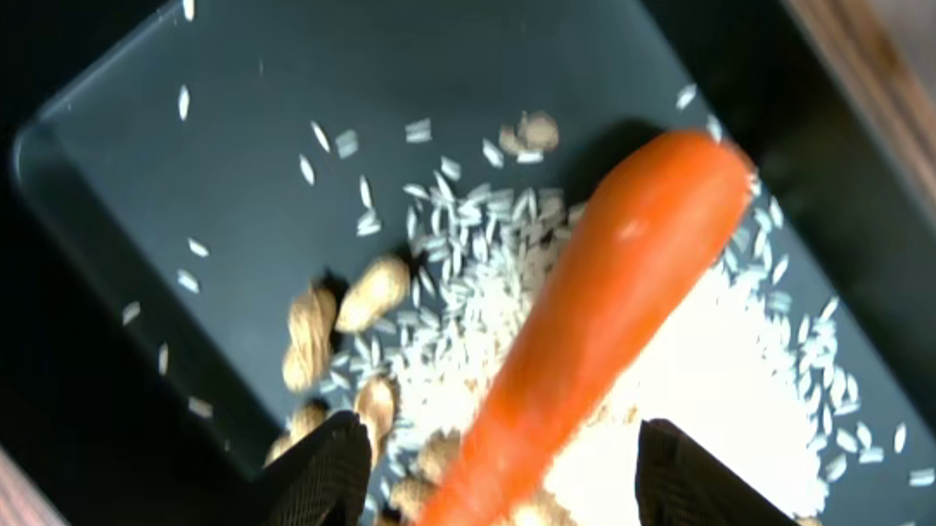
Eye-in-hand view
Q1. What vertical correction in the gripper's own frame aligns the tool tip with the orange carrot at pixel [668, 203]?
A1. 28 millimeters up

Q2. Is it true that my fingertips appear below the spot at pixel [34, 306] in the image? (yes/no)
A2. Yes

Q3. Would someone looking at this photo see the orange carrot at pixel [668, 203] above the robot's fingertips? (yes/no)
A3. Yes

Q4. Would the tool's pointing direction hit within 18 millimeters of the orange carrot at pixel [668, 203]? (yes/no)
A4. No

